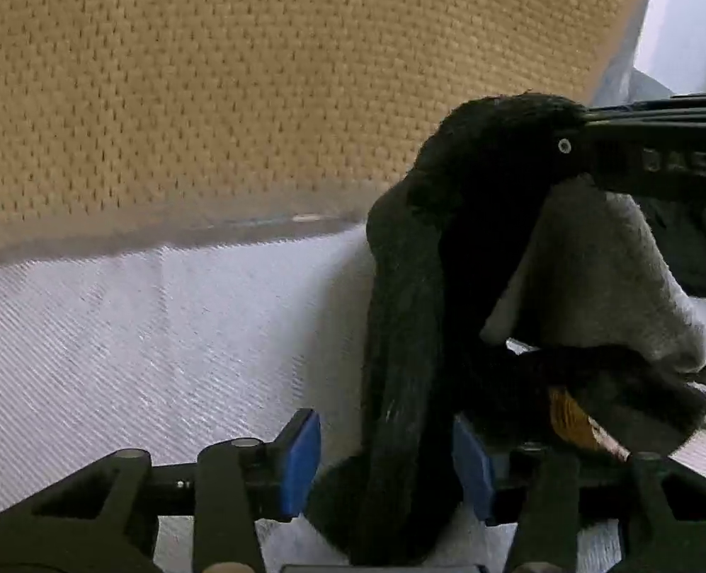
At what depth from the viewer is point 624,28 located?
53.3 centimetres

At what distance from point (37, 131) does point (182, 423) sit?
28.6 cm

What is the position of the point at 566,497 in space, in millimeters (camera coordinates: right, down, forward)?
(34, 34, 75)

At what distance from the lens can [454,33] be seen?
484 millimetres

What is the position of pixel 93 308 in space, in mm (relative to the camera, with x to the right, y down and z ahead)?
(-204, 15, 381)

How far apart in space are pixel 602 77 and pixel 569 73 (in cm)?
5.5

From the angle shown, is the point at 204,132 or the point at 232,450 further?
the point at 204,132

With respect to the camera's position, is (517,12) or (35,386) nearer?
(35,386)

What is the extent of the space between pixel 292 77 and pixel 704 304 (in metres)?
0.458

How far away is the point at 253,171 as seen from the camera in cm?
48.7

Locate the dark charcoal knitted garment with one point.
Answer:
(416,332)

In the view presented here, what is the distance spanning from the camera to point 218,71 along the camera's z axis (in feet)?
1.421

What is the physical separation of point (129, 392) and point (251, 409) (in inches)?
3.36

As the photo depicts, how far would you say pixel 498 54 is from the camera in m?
0.510

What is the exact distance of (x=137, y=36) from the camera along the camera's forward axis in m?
0.390

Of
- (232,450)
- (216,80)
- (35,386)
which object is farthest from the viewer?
(216,80)

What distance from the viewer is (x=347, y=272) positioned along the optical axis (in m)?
0.455

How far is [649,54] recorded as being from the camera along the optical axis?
2.492 ft
